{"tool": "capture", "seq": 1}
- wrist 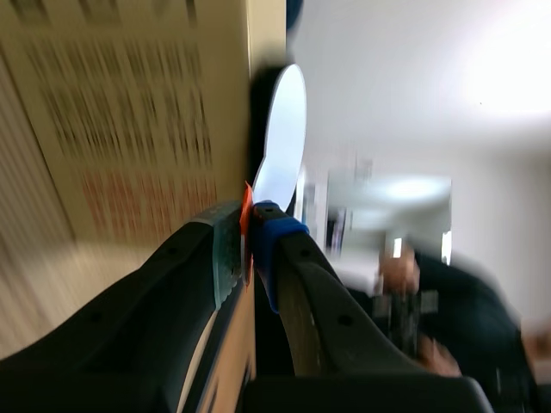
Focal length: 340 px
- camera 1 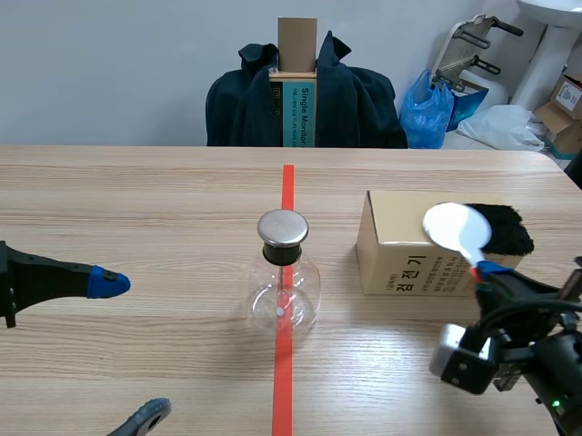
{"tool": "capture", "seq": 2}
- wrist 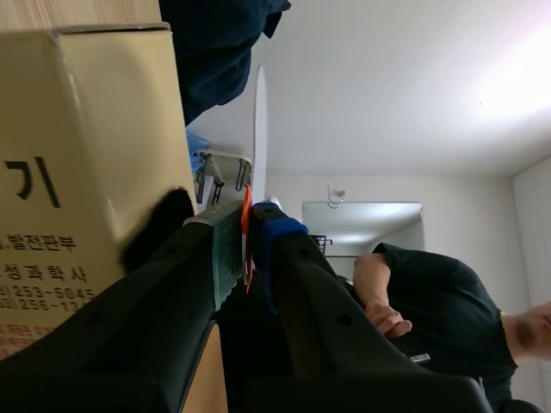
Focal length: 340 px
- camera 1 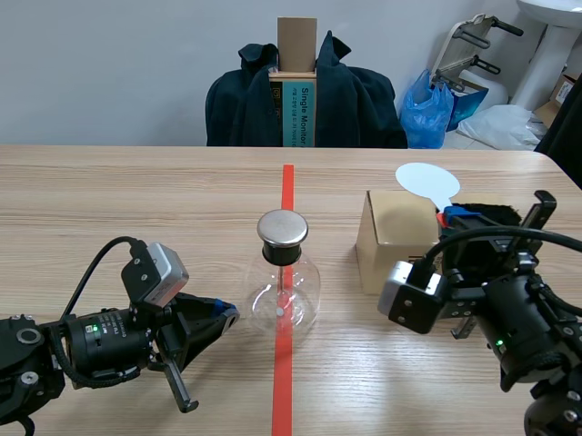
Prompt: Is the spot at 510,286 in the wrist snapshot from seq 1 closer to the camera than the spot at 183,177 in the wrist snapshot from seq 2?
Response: nope

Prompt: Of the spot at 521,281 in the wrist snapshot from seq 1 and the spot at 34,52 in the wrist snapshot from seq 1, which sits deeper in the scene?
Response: the spot at 521,281 in the wrist snapshot from seq 1

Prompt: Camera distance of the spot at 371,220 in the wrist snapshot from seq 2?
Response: 2.8 metres

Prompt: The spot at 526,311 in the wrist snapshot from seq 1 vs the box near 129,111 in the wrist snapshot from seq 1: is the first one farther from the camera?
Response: yep

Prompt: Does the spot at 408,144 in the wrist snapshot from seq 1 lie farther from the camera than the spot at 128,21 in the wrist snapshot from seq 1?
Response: yep

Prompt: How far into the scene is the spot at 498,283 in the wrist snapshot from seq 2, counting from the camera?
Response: 2.3 metres

